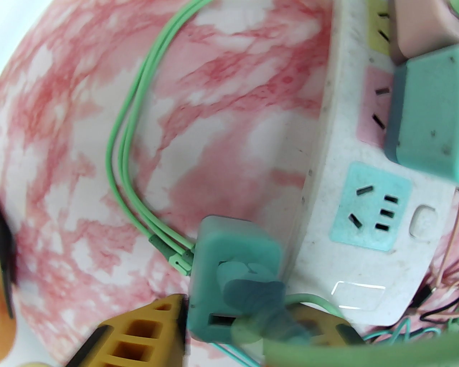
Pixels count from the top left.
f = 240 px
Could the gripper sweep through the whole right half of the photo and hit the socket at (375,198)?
yes

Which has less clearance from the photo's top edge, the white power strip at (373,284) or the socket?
the socket

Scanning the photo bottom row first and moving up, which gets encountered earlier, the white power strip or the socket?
the white power strip

